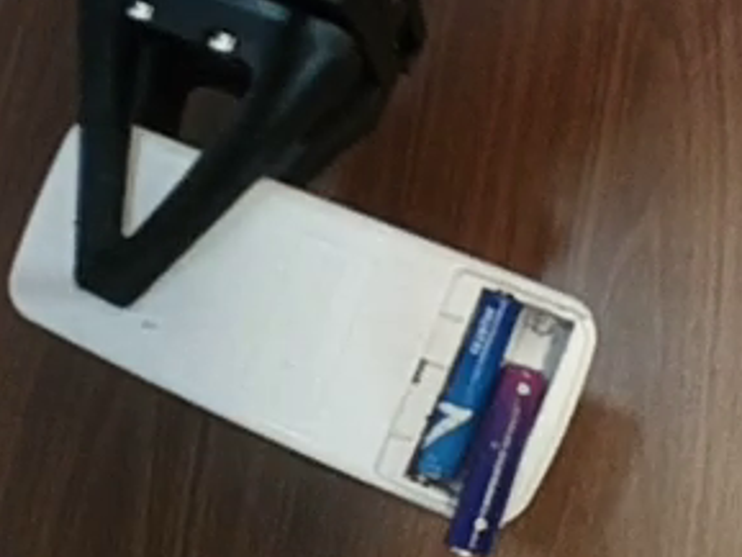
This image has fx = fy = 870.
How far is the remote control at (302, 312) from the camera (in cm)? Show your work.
Actual size ≈ 5.3 cm
Edges: (253, 432), (345, 208)
Size in pixels = √((345 - 253)² + (432 - 208)²) = 242 px
Depth = focal length × actual size / size in pixels = 870 × 5.3 / 242 = 19.1 cm
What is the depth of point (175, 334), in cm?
19.1
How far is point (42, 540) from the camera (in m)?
0.34
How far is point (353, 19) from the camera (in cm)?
17.1
